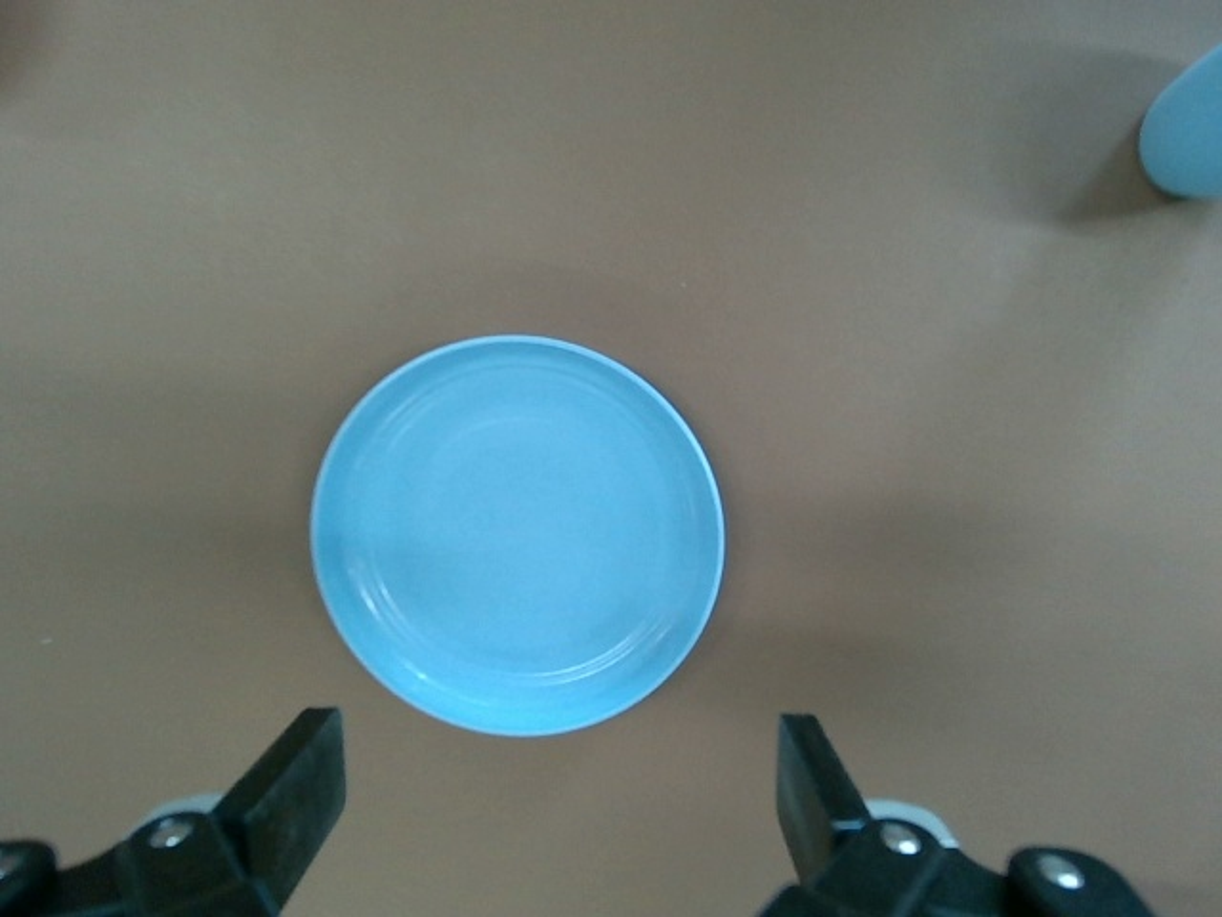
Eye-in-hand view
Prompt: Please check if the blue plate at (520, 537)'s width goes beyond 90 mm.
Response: yep

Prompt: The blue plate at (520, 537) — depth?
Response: Close to 0.374 m.

